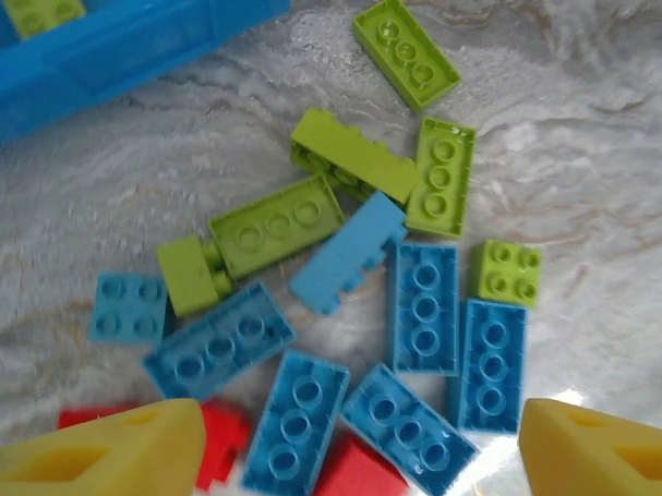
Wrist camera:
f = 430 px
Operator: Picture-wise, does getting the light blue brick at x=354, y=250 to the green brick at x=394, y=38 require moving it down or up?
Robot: Up
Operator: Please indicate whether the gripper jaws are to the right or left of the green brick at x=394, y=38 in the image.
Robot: Left
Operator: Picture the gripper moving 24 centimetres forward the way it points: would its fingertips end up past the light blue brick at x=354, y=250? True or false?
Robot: True
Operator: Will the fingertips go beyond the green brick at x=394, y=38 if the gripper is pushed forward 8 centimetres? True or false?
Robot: False
